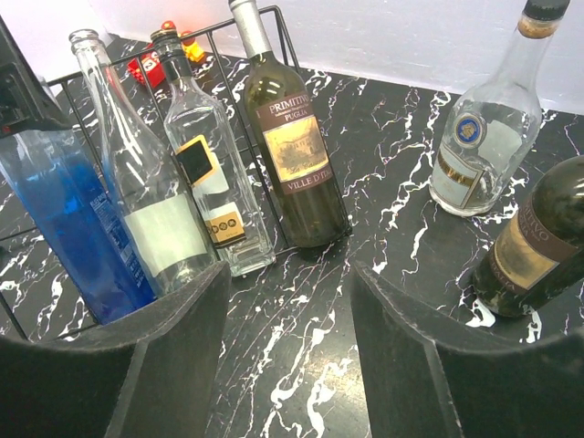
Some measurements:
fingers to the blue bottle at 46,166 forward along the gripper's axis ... 191 millimeters.
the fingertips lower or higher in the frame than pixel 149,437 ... Higher.
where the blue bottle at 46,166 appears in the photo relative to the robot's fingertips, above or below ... Above.
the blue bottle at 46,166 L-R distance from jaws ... Left by 246 millimeters.
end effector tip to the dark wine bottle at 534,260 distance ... 246 millimeters.
